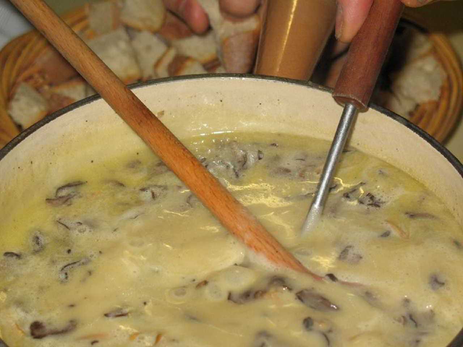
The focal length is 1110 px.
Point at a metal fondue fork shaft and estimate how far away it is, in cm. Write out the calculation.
Position in the image: (330, 166)
Endpoints: (304, 234), (352, 104)
Size in pixels = √((352 − 304)² + (234 − 104)²) = 139 px
Real size ≈ 6.2 cm
Distance = focal length × real size ÷ size in pixels = 1110 × 6.2 ÷ 139 = 49.5 cm
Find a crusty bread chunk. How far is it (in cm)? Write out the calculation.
Position in the image: (49, 68)
Endpoints: (22, 72), (73, 67)
Size in pixels = √((73 − 22)² + (72 − 67)²) = 51 px
Real size ≈ 3.2 cm
Distance = focal length × real size ÷ size in pixels = 1110 × 3.2 ÷ 51 = 69.6 cm
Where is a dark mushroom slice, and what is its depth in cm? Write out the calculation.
Position in the image: (259, 291)
Endpoints: (228, 300), (285, 282)
Size in pixels = √((285 − 228)² + (300 − 282)²) = 60 px
Real size ≈ 2.6 cm
Distance = focal length × real size ÷ size in pixels = 1110 × 2.6 ÷ 60 = 48.1 cm
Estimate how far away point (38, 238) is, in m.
0.513
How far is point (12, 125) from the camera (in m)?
0.647
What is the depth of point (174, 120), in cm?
57.4
